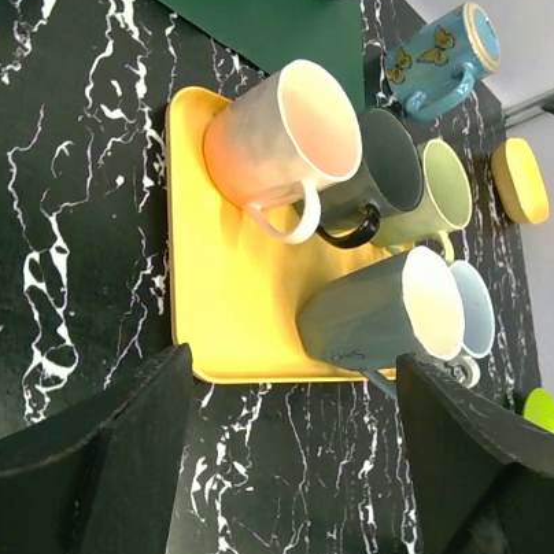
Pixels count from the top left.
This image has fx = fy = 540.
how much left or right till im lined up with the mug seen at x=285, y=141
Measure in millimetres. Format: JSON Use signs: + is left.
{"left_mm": 12}

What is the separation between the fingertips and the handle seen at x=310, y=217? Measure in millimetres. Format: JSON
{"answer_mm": 219}

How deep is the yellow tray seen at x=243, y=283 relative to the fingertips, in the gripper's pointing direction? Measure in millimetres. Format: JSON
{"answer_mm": 186}

